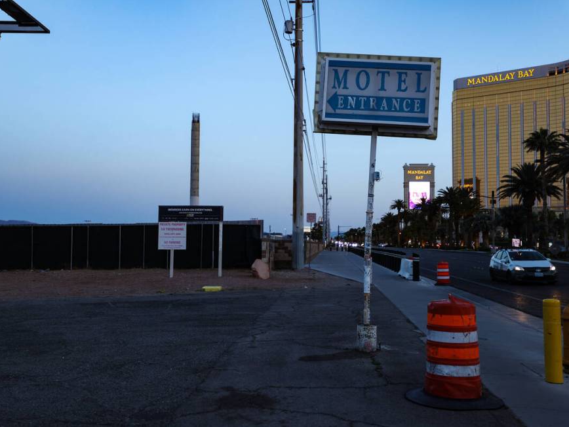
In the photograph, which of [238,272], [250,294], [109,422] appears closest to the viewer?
[109,422]

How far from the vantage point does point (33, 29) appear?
1364 cm

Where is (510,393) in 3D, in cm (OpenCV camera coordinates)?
(244, 194, 615)

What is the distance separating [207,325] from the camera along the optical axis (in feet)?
38.2

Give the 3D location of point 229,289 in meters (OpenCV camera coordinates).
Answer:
(-1.92, 2.64, 19.87)

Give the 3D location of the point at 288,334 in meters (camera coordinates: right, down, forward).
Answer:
(0.08, 2.19, 10.37)

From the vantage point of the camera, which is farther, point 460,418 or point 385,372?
point 385,372

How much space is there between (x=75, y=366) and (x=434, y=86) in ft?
21.8

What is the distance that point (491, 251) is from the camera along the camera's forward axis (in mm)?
78558

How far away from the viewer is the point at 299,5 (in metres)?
29.5

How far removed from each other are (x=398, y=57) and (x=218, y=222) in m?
18.1

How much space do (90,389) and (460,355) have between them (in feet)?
13.5

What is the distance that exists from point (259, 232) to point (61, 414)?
2355cm

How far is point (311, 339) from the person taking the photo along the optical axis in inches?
385

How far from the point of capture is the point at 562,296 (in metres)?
17.8

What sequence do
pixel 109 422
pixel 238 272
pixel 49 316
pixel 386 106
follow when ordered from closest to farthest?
pixel 109 422 → pixel 386 106 → pixel 49 316 → pixel 238 272

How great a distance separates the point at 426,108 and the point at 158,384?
555 centimetres

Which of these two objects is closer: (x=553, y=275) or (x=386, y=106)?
(x=386, y=106)

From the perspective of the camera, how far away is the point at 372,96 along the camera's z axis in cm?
879

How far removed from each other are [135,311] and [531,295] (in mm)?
12368

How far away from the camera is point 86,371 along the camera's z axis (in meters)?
7.45

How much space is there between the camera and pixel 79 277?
2457 centimetres

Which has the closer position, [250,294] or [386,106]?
[386,106]
